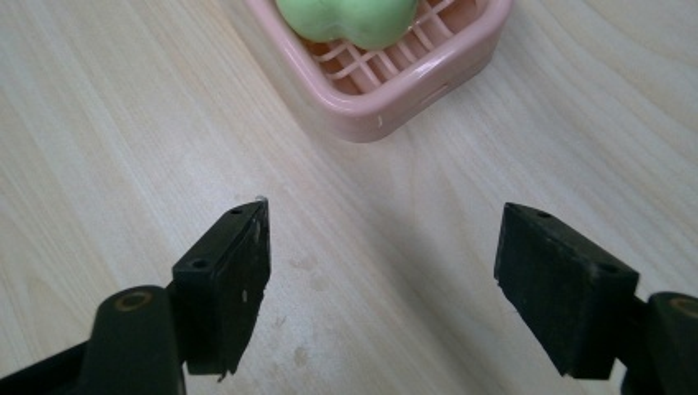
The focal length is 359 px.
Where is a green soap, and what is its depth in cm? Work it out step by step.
Pixel: (349, 19)
Opposite edges: (290, 26), (411, 26)
Apparent size = 411 − 290 = 121 px
Actual size ≈ 4.3 cm
Distance = focal length × actual size ÷ apparent size = 359 × 4.3 ÷ 121 = 12.8 cm
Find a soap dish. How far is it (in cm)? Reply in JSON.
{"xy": [395, 78], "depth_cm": 12.8}
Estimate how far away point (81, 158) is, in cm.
17.6
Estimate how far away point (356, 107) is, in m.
0.127
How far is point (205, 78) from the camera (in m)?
0.172
